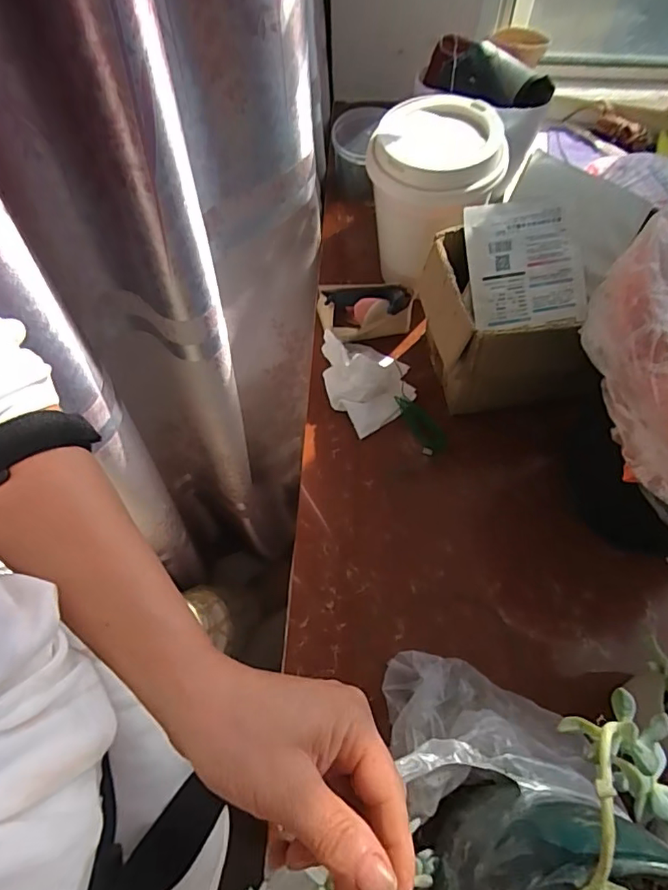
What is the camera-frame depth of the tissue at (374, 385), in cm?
61.4
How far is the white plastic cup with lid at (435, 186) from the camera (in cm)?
60.0
